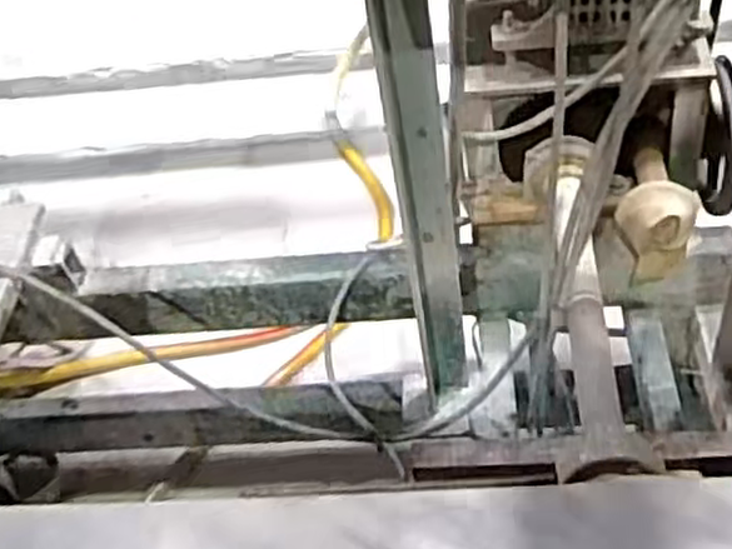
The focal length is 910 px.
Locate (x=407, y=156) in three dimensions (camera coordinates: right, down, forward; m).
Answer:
(0.043, -0.113, 0.874)

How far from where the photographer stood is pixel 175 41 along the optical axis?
2.392 metres

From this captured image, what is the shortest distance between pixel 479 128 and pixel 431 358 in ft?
0.921

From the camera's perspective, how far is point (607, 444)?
30.28 inches

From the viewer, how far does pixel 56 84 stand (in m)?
2.330

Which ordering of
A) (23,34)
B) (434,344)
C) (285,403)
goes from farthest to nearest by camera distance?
1. (23,34)
2. (285,403)
3. (434,344)

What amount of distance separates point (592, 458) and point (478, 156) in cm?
44.7

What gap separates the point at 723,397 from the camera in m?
1.067

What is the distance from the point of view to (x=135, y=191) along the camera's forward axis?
1.967 metres

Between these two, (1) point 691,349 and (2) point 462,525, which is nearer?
(2) point 462,525

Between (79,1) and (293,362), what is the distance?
124.9 cm

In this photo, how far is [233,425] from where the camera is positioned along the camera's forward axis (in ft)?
4.475

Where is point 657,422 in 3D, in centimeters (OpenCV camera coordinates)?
(35.5, 17.9, 106.9)

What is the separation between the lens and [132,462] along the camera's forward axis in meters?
1.525

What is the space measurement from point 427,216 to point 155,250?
45.11 inches

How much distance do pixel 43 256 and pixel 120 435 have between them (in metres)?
0.335

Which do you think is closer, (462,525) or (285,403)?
(462,525)

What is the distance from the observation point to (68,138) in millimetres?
2102

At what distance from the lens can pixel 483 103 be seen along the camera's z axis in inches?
40.95

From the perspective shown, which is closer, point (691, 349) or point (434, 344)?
point (434, 344)

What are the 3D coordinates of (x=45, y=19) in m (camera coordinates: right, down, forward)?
(-0.769, -0.619, 2.271)

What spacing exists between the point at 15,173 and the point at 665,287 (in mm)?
1323

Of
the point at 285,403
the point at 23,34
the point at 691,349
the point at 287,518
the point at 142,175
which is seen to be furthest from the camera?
the point at 23,34
